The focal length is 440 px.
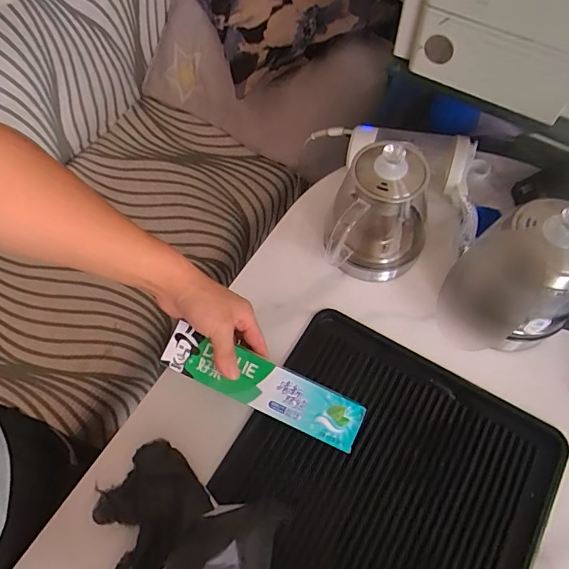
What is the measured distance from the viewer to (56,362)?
897mm

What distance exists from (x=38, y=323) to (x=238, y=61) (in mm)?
720

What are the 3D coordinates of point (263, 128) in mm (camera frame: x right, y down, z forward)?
(-53, -403, 1133)

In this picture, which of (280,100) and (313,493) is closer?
(313,493)

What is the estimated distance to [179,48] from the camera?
116.2 centimetres

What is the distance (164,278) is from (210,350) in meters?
0.10

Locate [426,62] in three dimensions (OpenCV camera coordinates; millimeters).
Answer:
(181, -284, 561)

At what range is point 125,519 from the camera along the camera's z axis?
0.48 meters

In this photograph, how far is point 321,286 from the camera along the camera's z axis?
0.62 metres

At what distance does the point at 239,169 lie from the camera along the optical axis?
1.14m

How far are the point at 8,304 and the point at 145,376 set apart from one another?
0.34 meters

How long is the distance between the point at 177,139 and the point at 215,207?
267mm

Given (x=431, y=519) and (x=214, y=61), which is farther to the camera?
(x=214, y=61)

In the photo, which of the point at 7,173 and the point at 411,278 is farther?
the point at 411,278

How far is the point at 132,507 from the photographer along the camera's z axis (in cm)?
48.2

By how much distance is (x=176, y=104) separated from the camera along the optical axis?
1.24 m

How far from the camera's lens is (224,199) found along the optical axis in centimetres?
109.8

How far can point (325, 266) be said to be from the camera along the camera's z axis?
2.089 ft

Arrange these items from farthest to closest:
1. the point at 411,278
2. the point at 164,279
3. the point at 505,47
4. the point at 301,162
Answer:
the point at 301,162 > the point at 411,278 > the point at 505,47 > the point at 164,279

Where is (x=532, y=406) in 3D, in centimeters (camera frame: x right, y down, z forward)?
(31.6, 15.5, 55.9)

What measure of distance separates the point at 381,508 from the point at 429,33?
569 mm

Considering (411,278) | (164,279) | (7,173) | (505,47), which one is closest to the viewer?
(7,173)

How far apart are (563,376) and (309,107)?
81.2 cm
